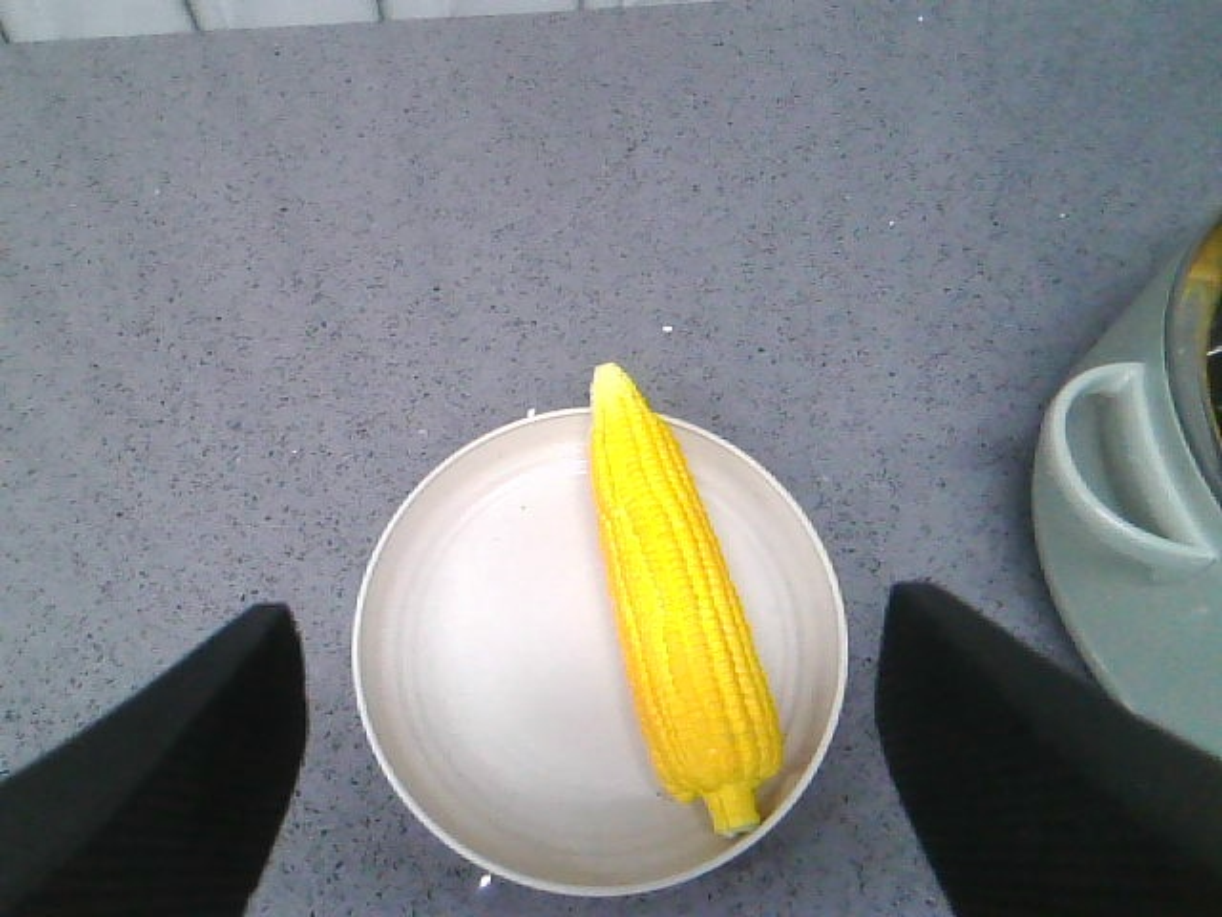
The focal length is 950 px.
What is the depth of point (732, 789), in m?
0.337
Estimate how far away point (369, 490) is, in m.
0.444
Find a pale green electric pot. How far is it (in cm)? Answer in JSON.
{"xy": [1127, 486], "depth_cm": 31.9}
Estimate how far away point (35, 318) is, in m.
0.504
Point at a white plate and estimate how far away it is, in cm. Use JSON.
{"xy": [493, 698], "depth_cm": 38.3}
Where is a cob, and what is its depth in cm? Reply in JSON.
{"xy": [707, 711], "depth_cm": 33.7}
